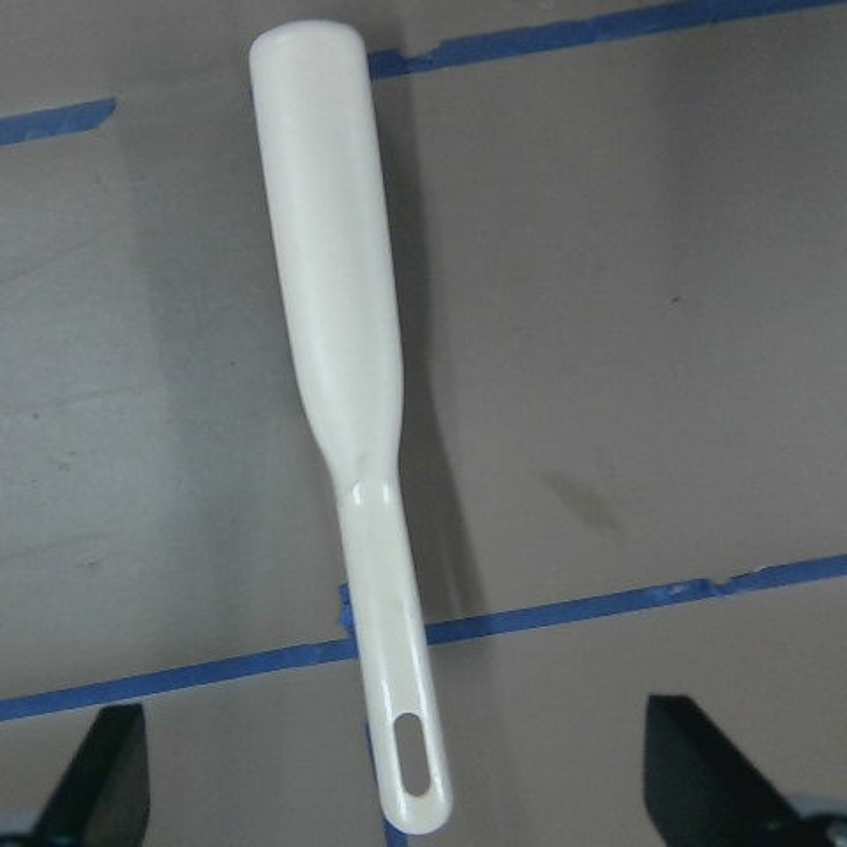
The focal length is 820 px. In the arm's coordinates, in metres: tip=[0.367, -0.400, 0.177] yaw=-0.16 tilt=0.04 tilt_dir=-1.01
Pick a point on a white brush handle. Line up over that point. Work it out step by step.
White brush handle: pixel (311, 62)
Going straight down, the gripper lands at: (356, 551)
Error right in the image ≈ -0.011 m
Error up in the image ≈ 0.154 m
Image right, in the arm's axes = (cos(yaw), sin(yaw)) = (cos(-0.16), sin(-0.16)) = (0.987, -0.159)
Image up, in the arm's axes = (-sin(yaw), cos(yaw)) = (0.159, 0.987)
Move = error right · image right + error up · image up = -0.011 · (0.987, -0.159) + 0.154 · (0.159, 0.987) = (0.014, 0.154) m
New position = tip + move = (0.367, -0.400) + (0.014, 0.154) = (0.381, -0.246) m
Length of the move = √(0.014² + 0.154²) = 0.155 m
Already lined up (within 0.02 m)? 0.155 ≥ 0.02, so no
